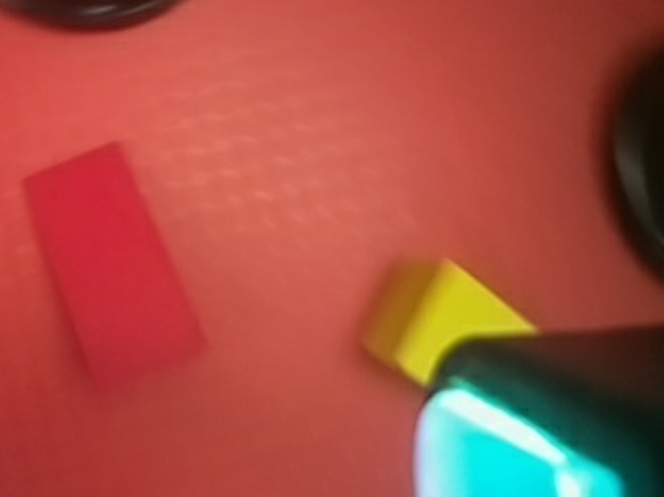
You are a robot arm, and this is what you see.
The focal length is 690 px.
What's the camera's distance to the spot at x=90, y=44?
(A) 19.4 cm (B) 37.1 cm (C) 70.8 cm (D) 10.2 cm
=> (A)
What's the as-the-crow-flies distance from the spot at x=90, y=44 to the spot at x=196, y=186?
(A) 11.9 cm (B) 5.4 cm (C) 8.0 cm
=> (B)
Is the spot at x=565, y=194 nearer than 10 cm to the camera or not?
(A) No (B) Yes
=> (A)
